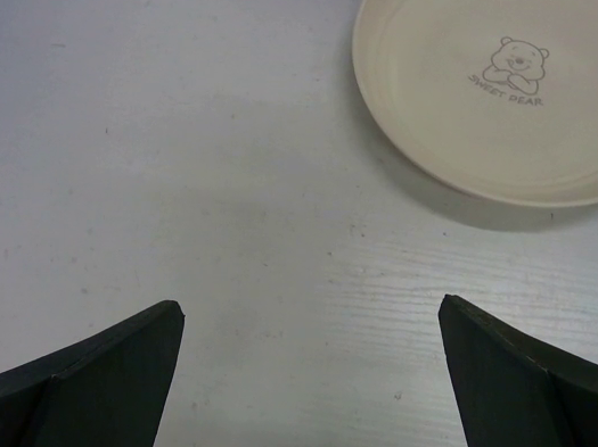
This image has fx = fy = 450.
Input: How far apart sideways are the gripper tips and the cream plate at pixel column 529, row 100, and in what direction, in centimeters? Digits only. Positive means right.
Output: +12.7
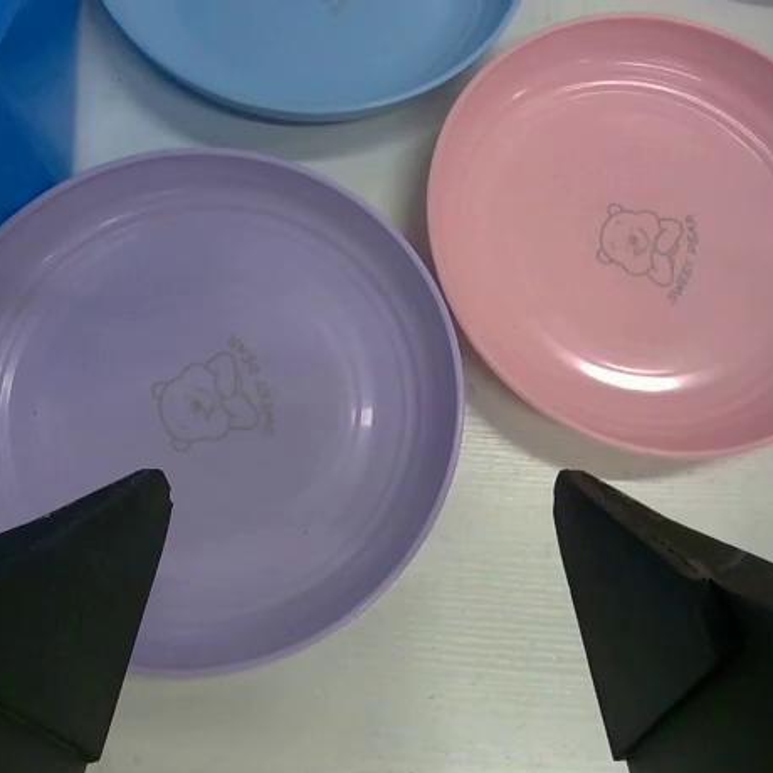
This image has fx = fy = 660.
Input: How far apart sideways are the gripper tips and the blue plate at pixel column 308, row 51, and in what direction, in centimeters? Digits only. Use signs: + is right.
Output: -3.4
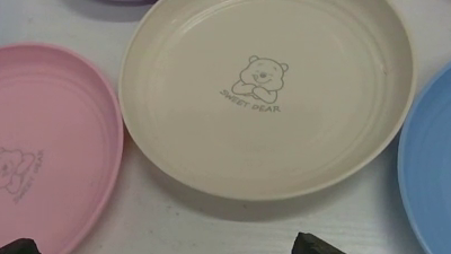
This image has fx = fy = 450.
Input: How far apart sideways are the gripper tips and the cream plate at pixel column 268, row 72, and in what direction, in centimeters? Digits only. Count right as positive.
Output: +7.1
